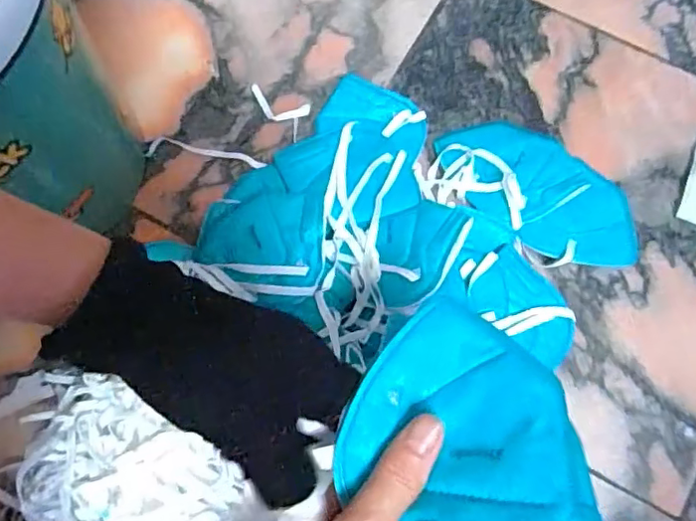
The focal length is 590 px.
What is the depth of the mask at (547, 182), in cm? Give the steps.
Edge pixels: (453, 131), (634, 264)
Real size ~ 21.0 cm
Size in pixels = sqrt((634 - 453)**2 + (264 - 131)**2) = 225 px
Distance from the camera = focal length * real size / size in pixels = 590 * 21.0 / 225 = 55.1 cm
